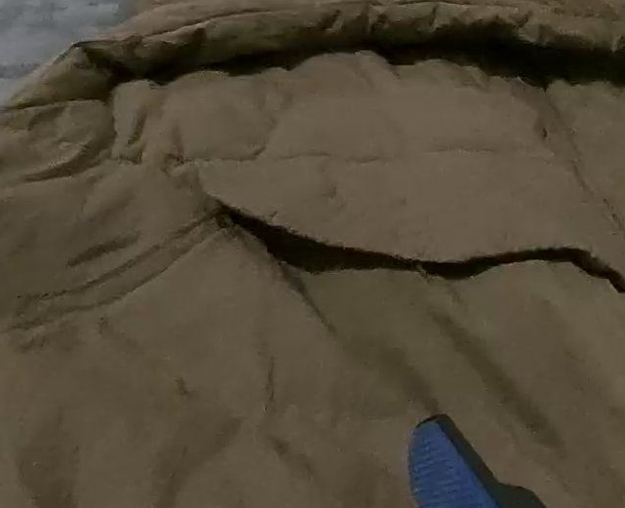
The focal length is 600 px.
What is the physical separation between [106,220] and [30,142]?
5.2cm

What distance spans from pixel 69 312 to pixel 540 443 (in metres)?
0.134

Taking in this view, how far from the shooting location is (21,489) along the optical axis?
0.109 meters

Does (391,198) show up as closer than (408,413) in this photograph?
No

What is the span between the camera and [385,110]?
0.817 ft

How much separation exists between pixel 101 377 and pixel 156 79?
16.5 centimetres

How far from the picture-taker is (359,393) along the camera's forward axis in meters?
0.153

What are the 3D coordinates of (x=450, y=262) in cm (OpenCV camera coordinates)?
(4.2, 0.2, 18.0)

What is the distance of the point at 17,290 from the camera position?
148 mm

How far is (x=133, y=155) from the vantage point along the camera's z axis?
21.4 centimetres

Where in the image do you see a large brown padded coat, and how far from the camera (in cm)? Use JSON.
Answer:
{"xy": [353, 241], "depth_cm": 17.9}

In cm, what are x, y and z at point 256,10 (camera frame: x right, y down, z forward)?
(-2.1, -11.1, 26.1)

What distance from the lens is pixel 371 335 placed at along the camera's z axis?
0.549 ft

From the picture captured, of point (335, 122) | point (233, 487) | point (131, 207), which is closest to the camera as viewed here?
point (233, 487)

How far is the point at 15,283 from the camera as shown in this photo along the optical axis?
0.489ft

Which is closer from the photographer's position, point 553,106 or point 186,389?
point 186,389

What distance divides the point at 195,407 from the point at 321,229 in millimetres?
66

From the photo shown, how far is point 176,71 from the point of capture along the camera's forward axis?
0.864ft
